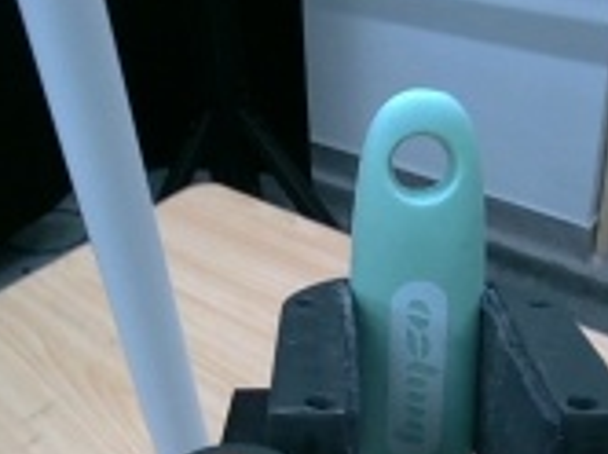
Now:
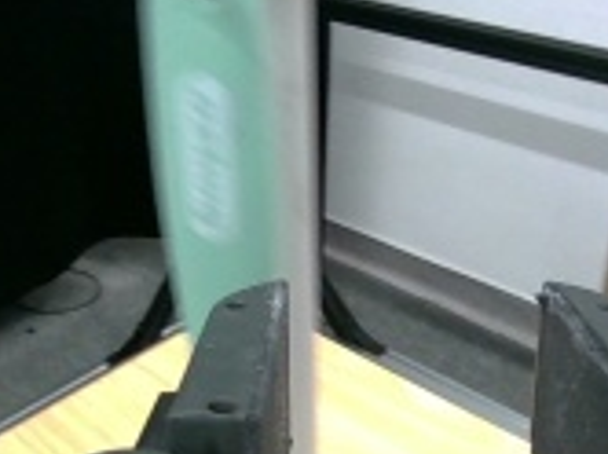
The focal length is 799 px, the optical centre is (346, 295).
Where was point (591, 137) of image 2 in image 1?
[573, 28]
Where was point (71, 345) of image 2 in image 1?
hidden
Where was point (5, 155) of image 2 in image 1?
out of view
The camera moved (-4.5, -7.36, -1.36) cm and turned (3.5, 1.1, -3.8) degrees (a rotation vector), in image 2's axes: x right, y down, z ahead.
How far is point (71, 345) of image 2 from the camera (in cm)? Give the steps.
Same point in image 1: hidden, so can't triangulate
Estimated depth ≈ 171.7 cm
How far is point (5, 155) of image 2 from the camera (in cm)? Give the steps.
Same point in image 1: out of view, so can't triangulate
Estimated depth ≈ 154.8 cm
